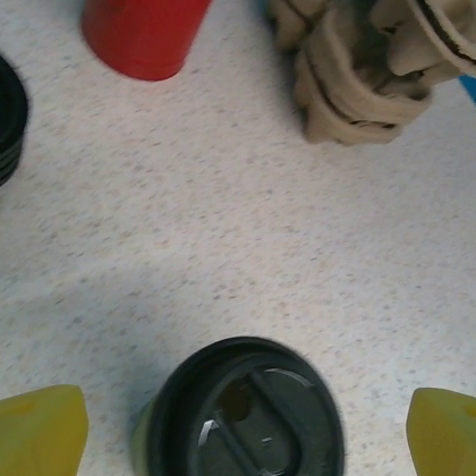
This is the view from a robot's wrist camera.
In the image, which direction should the red cup be nudged to increase its distance from the brown pulp cup carrier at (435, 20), left or right?
Answer:
Left.
Which side of the brown pulp cup carrier would I tap, left or right as seen in the image, to move it closer to the red cup?
Answer:
Right.
